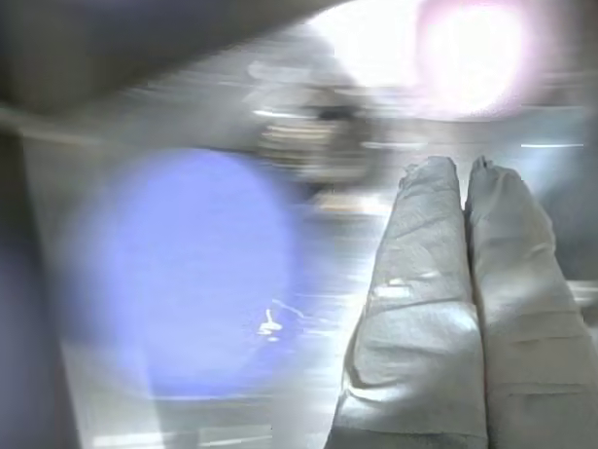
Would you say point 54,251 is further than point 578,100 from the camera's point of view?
Yes

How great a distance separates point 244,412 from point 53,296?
8.01 inches

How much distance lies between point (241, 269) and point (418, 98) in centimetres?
20.1

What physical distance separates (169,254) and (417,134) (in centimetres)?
23.2

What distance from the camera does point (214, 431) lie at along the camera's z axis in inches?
20.92

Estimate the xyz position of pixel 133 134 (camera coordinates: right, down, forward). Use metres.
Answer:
(-0.148, -0.082, 0.606)

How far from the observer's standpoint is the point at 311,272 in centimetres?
51.5

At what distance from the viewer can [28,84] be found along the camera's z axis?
0.540 meters

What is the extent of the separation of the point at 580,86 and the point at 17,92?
1.467 ft

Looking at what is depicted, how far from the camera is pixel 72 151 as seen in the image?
62.5 centimetres

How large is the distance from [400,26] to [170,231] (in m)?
0.259

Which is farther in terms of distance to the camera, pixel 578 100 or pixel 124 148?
pixel 124 148

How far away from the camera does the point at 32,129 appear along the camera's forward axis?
1.969 feet

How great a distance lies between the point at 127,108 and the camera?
1.973ft

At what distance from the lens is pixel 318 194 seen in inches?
20.80

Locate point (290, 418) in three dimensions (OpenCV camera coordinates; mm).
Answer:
(-5, 154, 507)

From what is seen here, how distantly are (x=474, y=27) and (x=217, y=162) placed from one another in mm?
243

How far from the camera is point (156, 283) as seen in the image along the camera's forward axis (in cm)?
55.8

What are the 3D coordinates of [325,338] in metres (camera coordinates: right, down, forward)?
(0.022, 0.091, 0.506)

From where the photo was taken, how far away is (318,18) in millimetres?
539
